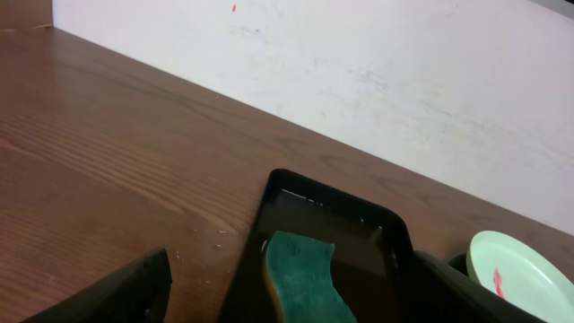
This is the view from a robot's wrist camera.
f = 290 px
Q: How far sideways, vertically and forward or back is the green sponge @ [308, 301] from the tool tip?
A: Right 0.016 m, down 0.141 m, forward 0.098 m.
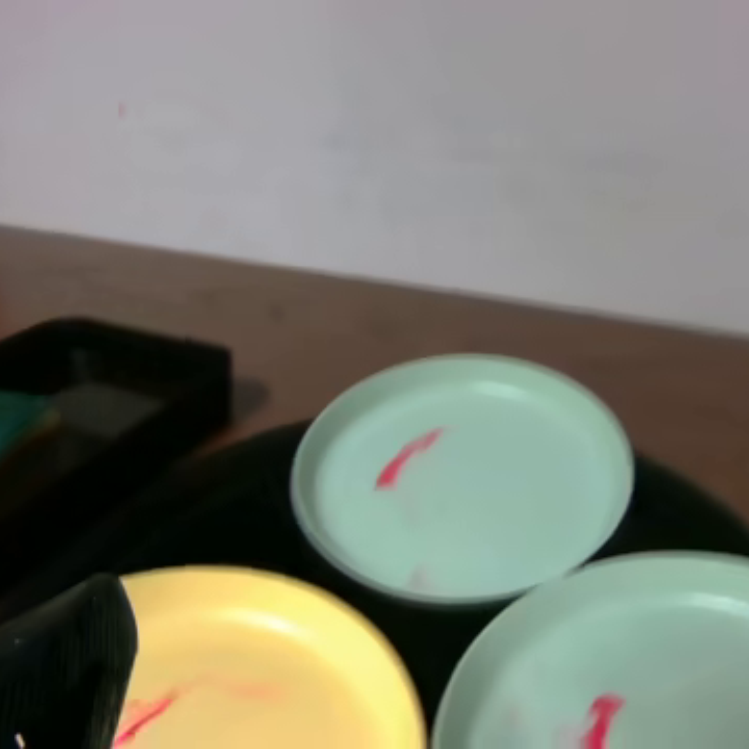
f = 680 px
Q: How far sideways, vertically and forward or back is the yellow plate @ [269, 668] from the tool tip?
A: Left 0.075 m, down 0.159 m, forward 0.132 m.
